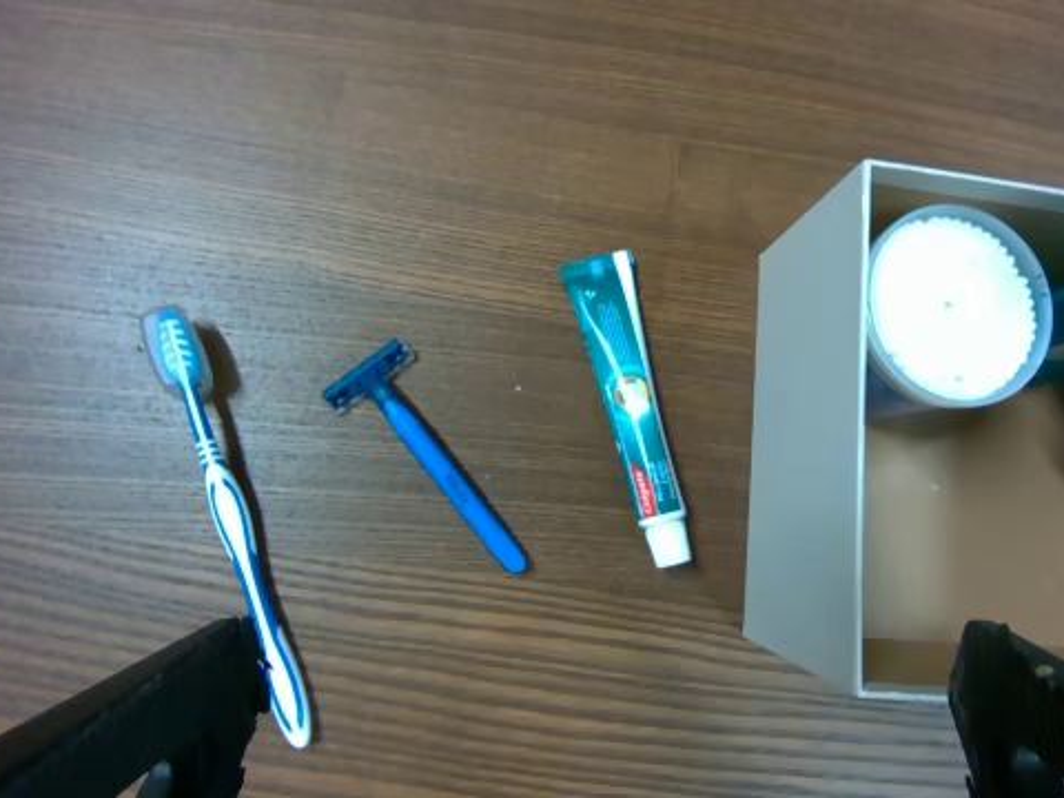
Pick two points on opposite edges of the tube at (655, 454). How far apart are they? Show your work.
Actual size ~ 14.3 cm
Edges: (594, 258), (689, 560)
Size in the image = sqrt((689 - 594)**2 + (560 - 258)**2) = 317 px
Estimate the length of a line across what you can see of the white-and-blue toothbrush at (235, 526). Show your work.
Actual size ~ 18.6 cm
Edges: (161, 308), (310, 744)
Size in the image = sqrt((310 - 161)**2 + (744 - 308)**2) = 461 px
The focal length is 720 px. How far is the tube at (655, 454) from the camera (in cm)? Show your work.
Depth = focal length * actual size / size in the image = 720 * 14.3 / 317 = 32.5 cm
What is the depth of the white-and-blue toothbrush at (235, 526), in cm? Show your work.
Depth = focal length * actual size / size in the image = 720 * 18.6 / 461 = 29.0 cm
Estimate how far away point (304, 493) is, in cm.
30.7
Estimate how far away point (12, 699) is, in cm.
27.8
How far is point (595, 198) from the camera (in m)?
0.35
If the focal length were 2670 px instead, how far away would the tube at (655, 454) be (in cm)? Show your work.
Depth = focal length * actual size / size in the image = 2670 * 14.3 / 317 = 120.4 cm
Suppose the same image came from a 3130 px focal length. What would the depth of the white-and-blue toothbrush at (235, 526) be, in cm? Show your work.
Depth = focal length * actual size / size in the image = 3130 * 18.6 / 461 = 126.3 cm
